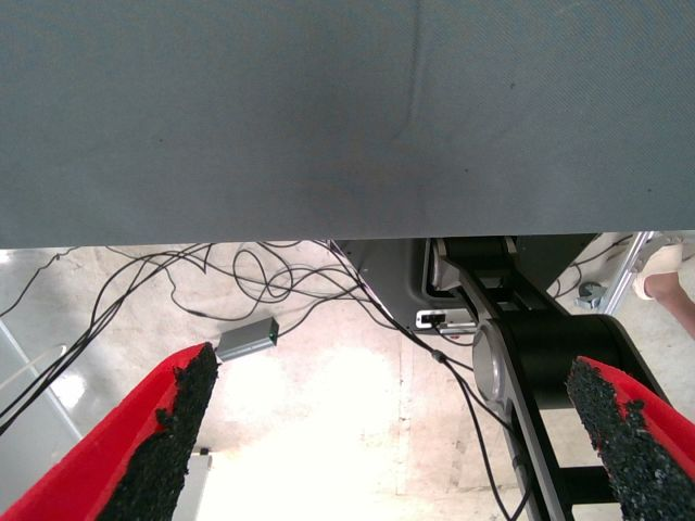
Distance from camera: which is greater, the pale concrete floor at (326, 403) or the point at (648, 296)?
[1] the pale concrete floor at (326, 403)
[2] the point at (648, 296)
[1]
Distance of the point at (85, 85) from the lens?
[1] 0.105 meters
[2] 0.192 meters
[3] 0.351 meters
[2]
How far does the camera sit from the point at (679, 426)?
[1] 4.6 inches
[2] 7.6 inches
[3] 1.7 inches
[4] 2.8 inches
[4]
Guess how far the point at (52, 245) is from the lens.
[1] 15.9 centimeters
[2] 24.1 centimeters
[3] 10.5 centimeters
[2]
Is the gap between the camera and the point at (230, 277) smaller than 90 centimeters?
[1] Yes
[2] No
[2]
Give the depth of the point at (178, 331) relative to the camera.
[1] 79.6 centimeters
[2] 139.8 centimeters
[2]
